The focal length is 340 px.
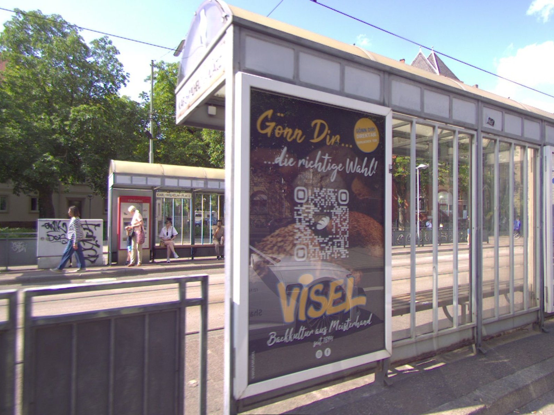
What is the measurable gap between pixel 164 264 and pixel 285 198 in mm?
7787

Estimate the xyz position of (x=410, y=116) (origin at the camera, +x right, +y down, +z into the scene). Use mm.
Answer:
(1119, -730, 2863)

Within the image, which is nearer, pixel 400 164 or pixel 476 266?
pixel 400 164

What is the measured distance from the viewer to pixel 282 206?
224 cm

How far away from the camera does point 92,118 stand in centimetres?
1866

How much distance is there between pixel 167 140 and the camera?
2324 centimetres

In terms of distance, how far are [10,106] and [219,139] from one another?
21419 millimetres

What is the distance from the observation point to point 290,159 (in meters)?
2.25

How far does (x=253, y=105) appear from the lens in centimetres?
210

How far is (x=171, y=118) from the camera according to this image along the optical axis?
3.17 m

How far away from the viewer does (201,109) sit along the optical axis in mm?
3302

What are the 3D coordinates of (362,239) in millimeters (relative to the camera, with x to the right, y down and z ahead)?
(638, 234, 2546)

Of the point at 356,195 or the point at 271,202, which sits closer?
the point at 271,202

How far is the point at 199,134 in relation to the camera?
86.9 feet

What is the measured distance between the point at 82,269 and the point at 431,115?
8350mm

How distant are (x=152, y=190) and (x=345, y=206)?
31.7 feet

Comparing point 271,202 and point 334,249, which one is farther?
point 334,249

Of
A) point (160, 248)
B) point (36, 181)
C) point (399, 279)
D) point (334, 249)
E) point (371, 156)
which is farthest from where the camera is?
point (36, 181)

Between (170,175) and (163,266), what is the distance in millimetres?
2577

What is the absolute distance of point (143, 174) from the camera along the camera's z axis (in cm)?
965

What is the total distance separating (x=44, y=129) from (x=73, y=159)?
2.45 meters

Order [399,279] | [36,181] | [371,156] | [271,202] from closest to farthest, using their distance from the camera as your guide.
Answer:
1. [271,202]
2. [371,156]
3. [399,279]
4. [36,181]

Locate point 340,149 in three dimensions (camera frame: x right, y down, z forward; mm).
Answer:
(463, -403, 2467)
